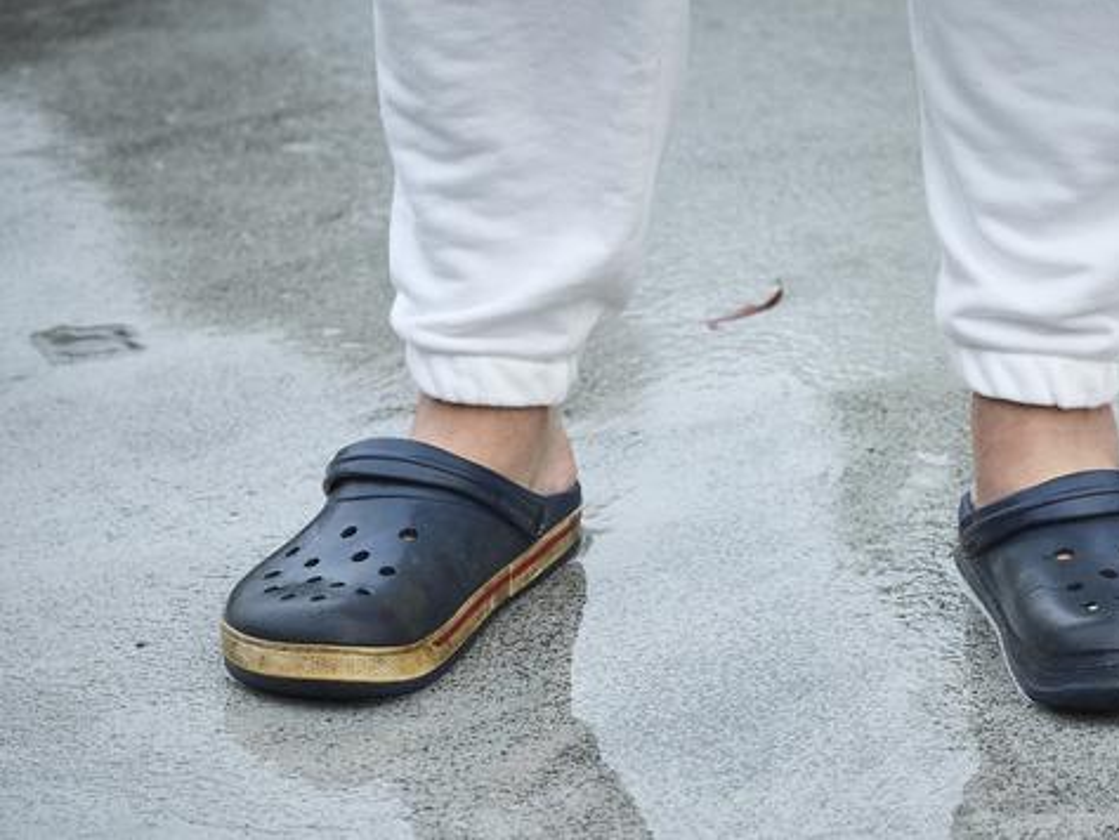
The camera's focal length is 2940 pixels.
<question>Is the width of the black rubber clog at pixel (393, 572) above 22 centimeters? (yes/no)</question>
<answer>no</answer>
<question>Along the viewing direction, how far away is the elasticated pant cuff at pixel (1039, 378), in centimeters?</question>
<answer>about 165.2 centimeters</answer>
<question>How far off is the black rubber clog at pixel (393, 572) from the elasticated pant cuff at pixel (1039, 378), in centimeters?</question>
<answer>about 37.9 centimeters</answer>
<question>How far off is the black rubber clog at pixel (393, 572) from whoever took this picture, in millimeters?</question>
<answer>about 1648 millimeters</answer>
